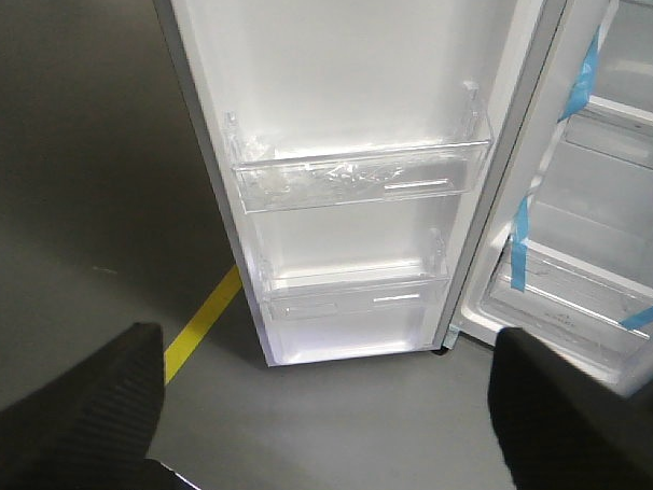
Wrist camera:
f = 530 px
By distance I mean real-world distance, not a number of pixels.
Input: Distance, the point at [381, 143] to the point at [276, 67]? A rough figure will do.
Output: Roughly 7 inches.
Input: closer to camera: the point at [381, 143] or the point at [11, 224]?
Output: The point at [381, 143].
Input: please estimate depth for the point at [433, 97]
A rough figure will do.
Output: Roughly 23 inches.
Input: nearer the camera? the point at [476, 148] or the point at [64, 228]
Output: The point at [476, 148].
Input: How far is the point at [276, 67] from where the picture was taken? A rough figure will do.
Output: Roughly 21 inches.
